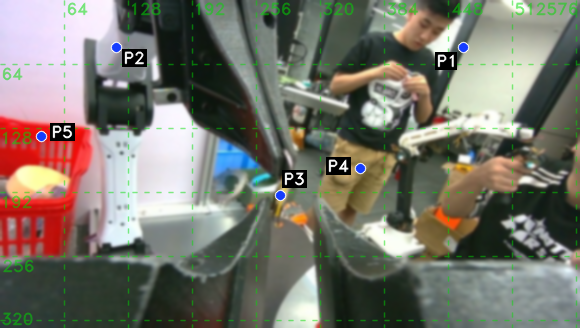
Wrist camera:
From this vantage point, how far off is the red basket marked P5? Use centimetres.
62.8 cm
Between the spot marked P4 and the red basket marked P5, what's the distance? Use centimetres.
129.2 cm
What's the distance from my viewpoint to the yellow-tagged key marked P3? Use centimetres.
14.8 cm
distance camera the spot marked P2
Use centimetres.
35.2 cm
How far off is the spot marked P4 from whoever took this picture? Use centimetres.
155.8 cm
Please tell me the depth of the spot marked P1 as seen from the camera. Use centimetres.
370.4 cm
